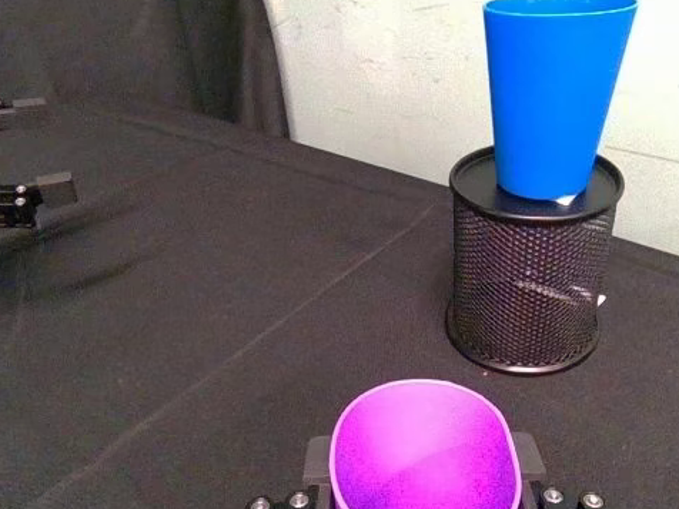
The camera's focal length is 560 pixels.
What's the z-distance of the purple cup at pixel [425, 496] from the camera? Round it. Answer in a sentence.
I'd say 17 centimeters.
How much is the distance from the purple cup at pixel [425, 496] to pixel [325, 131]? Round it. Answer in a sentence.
It comes to 89 centimeters.
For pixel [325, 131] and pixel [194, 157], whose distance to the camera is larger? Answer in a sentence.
Pixel [325, 131] is farther.
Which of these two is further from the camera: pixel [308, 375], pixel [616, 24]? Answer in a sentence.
The farther one is pixel [308, 375].
